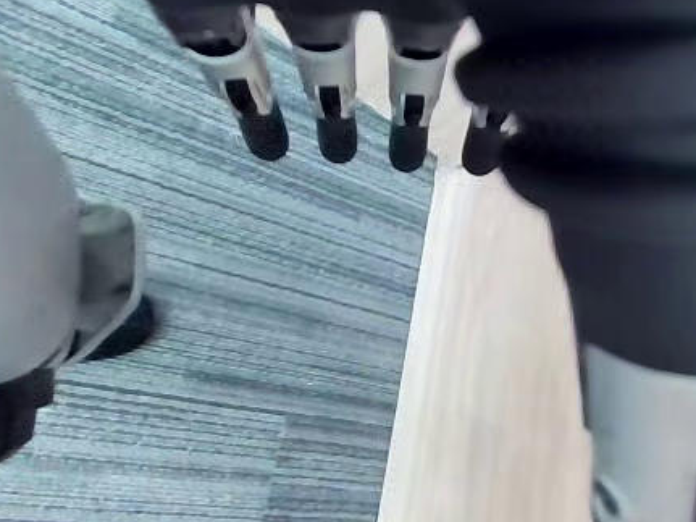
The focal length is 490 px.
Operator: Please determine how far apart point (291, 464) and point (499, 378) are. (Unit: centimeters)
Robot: 22.0
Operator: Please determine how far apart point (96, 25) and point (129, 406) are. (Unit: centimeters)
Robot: 33.9
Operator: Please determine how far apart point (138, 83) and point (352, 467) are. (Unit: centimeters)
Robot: 42.0
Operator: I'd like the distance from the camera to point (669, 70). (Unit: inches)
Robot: 1.5
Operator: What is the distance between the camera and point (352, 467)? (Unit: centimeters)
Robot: 49.5
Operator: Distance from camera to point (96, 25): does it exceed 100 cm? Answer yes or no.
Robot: No
